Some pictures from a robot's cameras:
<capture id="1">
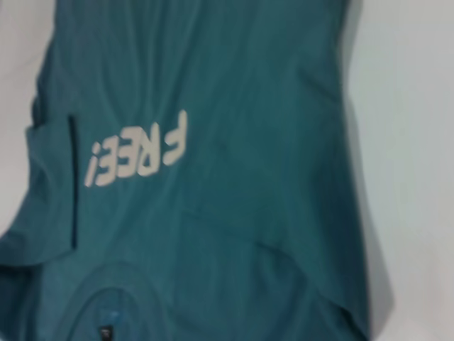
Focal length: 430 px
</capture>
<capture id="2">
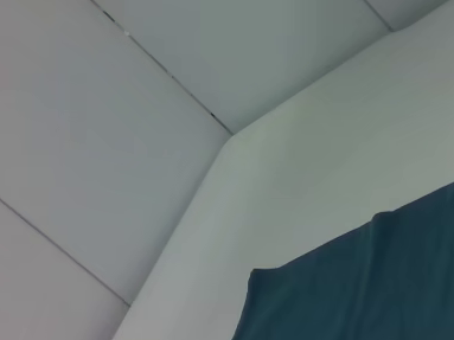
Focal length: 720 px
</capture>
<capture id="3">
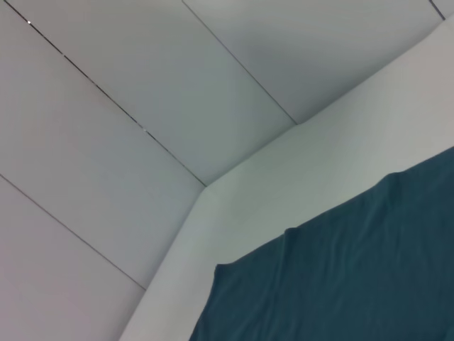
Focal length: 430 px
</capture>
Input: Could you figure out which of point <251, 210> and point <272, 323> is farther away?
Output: point <251, 210>
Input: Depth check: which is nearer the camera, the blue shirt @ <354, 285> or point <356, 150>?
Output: the blue shirt @ <354, 285>
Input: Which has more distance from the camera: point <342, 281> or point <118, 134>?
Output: point <118, 134>
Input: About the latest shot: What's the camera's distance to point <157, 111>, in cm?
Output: 122.3 centimetres
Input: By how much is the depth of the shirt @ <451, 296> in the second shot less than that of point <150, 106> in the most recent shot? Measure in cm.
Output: 69.1 centimetres
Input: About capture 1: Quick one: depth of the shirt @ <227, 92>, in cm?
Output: 37.0 centimetres
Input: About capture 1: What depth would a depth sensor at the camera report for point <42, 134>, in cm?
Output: 59.7 centimetres
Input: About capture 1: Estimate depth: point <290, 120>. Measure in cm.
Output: 31.2 centimetres
